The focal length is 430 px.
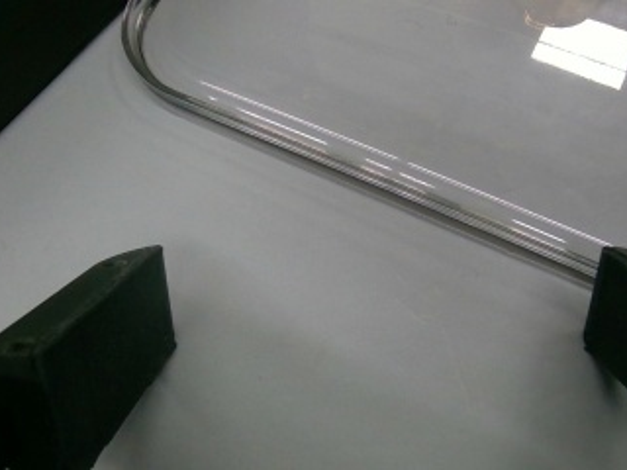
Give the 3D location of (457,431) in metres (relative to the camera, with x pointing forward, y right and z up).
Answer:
(0.116, 0.040, -0.055)

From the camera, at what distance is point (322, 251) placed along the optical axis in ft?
0.460

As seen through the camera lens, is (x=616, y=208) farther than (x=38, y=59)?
No

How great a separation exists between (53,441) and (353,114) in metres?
0.132

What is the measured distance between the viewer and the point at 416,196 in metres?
0.144

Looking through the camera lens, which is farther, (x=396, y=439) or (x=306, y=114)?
(x=306, y=114)

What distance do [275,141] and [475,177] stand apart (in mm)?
73

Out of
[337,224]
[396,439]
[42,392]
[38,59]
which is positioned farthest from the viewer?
[38,59]

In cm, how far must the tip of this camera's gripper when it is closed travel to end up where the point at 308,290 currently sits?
3.2

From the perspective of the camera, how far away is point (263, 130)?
16.0 centimetres

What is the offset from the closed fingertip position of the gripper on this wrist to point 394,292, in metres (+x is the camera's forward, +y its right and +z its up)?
(0.021, 0.009, -0.012)

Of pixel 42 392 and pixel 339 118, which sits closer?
pixel 42 392

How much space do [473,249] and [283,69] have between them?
0.335 feet

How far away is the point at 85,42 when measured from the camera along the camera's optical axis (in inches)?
7.20

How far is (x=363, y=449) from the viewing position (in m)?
0.117

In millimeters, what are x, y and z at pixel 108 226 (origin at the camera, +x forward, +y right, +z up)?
(151, -70, 3)

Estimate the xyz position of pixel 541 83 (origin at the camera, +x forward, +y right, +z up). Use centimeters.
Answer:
(15.9, 8.9, 5.9)

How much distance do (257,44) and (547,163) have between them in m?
0.124

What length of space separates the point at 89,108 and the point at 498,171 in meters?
0.158

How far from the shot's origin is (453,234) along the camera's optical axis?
0.138 meters

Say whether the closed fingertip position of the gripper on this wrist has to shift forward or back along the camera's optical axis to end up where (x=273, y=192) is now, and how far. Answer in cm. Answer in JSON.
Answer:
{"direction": "forward", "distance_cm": 3.9}

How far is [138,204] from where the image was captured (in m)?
0.154

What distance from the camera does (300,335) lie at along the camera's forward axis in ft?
0.427

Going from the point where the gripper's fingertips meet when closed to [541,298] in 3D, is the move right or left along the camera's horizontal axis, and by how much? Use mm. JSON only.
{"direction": "right", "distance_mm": 55}

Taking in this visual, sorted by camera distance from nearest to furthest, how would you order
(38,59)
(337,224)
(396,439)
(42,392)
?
(42,392), (396,439), (337,224), (38,59)

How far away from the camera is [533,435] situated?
114mm

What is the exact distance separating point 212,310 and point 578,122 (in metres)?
0.146
